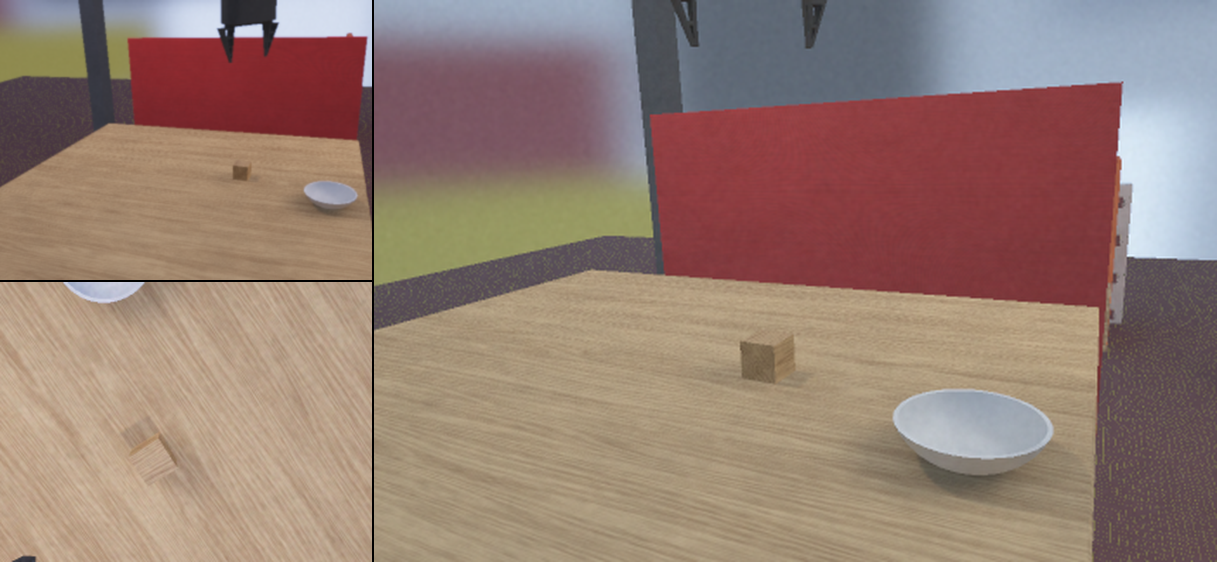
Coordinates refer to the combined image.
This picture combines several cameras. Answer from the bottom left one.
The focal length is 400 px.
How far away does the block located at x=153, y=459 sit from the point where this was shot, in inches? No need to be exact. approximately 15 inches
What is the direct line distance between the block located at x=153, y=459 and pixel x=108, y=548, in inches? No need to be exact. approximately 5 inches
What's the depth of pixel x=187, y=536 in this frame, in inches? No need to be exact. approximately 17 inches
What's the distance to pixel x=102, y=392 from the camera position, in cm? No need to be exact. approximately 39 centimetres
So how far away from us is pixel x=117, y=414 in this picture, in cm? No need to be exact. approximately 40 centimetres
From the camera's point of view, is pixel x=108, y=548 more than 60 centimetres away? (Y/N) N
